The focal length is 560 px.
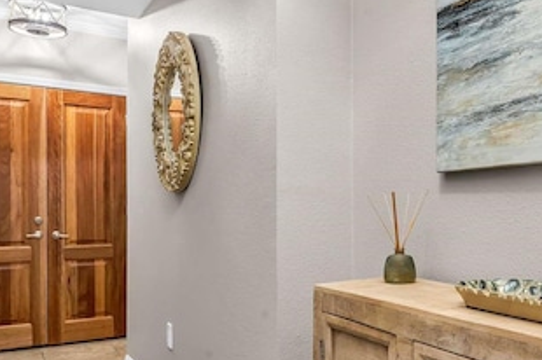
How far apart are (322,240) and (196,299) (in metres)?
1.00

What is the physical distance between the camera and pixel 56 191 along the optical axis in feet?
16.9

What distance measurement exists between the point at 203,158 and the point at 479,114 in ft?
4.99

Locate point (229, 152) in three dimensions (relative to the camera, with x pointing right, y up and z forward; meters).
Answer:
(-0.15, 0.11, 2.34)

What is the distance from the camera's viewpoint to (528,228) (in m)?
1.28

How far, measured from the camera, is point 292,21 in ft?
6.35

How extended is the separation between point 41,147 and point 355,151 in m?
3.79

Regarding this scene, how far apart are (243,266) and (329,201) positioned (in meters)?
0.45

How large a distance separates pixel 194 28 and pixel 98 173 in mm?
2778

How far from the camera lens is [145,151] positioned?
11.9 feet

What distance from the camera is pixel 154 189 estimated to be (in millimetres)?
3460

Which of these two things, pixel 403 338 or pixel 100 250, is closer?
pixel 403 338

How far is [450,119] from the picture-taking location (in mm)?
1485

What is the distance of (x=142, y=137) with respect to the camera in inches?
146

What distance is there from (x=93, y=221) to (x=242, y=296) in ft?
11.0

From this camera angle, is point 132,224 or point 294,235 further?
point 132,224

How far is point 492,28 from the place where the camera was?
4.38ft

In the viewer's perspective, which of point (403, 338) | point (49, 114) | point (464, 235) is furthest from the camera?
point (49, 114)

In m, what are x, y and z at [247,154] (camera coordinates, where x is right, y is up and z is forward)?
(-0.08, 0.10, 2.16)

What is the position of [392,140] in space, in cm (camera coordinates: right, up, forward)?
(40, 13, 179)

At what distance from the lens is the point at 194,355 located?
276 cm

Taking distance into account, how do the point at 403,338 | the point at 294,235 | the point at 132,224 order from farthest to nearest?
the point at 132,224 > the point at 294,235 > the point at 403,338

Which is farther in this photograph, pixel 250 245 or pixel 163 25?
pixel 163 25
